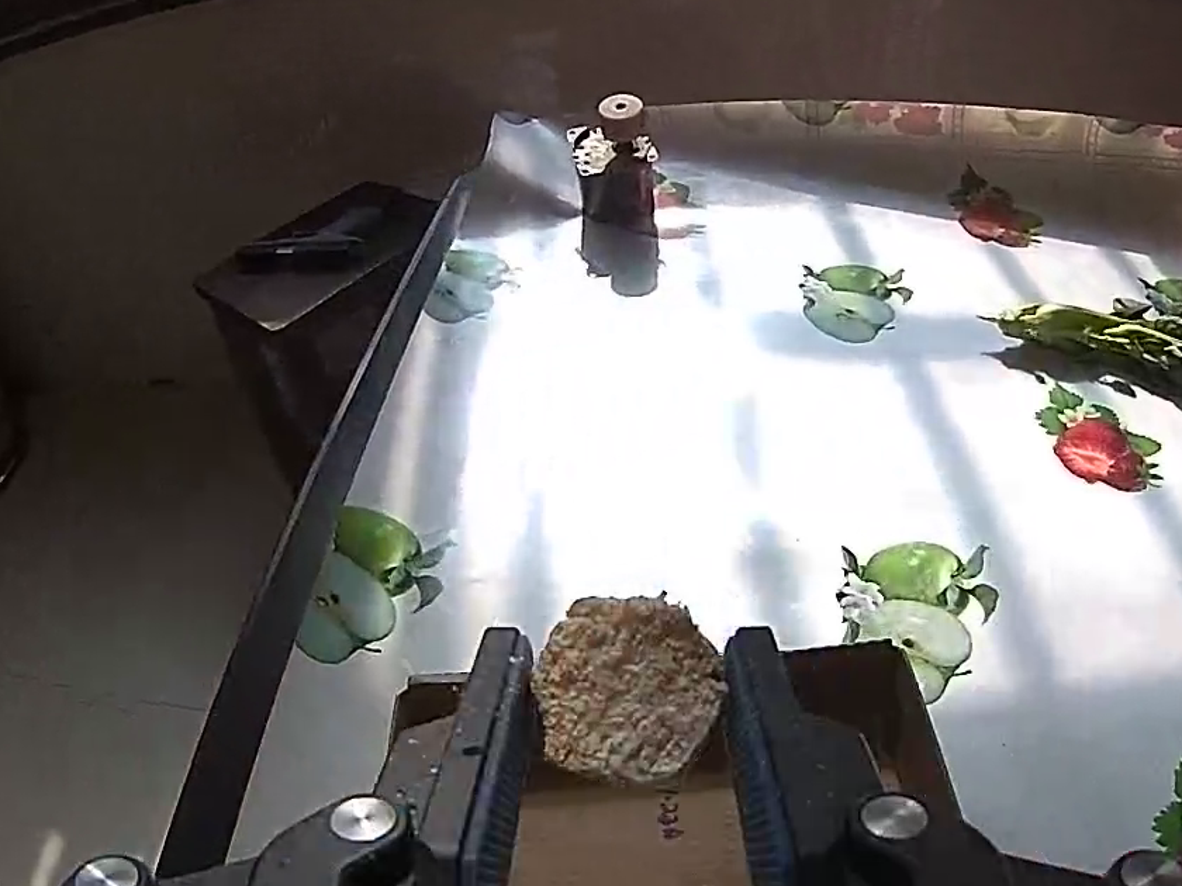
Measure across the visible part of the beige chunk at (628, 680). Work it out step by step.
Real size: about 2.4 cm
Edge pixels: (628, 598), (628, 784)
Size in pixels = 784 - 598 = 186 px
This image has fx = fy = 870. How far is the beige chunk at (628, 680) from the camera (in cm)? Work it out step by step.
Depth = focal length * real size / size in pixels = 870 * 2.4 / 186 = 11.2 cm
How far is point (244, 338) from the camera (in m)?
1.134
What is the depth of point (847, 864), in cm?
7.1
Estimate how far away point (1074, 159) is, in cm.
62.2
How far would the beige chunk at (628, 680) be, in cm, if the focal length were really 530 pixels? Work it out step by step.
Depth = focal length * real size / size in pixels = 530 * 2.4 / 186 = 6.8 cm
